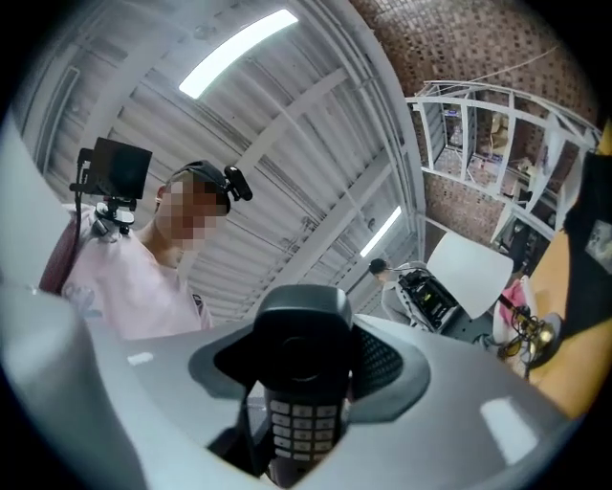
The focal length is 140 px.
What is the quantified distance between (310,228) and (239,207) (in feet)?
4.013

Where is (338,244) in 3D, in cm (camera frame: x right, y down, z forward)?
(64.9, 1.2, 302.4)

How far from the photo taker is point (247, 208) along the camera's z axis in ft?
6.031

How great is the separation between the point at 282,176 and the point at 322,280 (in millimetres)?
2576

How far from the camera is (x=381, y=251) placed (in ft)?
11.601

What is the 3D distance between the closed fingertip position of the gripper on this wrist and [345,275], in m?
3.970

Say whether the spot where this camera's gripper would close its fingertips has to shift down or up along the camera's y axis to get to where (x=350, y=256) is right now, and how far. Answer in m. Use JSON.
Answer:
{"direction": "down", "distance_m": 0.271}

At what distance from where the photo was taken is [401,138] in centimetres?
190.0

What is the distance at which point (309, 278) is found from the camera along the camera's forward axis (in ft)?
10.423

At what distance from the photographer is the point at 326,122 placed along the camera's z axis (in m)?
1.630

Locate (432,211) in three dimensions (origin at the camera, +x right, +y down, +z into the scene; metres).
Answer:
(3.078, -0.789, 2.831)

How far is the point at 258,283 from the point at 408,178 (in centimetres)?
374.9

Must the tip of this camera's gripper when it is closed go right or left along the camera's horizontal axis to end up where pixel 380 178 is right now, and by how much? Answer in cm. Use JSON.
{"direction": "right", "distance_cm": 124.3}

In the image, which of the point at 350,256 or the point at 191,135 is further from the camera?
the point at 350,256

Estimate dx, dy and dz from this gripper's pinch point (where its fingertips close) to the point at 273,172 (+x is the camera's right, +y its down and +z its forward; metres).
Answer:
(-0.446, -0.984, 1.627)

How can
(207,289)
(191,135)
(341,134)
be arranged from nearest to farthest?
(191,135) < (341,134) < (207,289)

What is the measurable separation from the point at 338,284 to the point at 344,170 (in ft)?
9.566

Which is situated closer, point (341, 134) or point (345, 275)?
point (341, 134)

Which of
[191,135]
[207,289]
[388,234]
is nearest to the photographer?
[191,135]

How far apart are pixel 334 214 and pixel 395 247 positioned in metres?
2.848

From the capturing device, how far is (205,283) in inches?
82.13

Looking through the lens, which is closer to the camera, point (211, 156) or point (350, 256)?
point (211, 156)

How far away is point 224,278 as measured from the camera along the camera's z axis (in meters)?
2.235

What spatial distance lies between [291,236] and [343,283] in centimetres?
227.8

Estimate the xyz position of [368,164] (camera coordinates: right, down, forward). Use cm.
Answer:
(112.8, -147.9, 234.0)

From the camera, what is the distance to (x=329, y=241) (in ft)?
7.846

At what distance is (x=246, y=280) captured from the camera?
97.65 inches
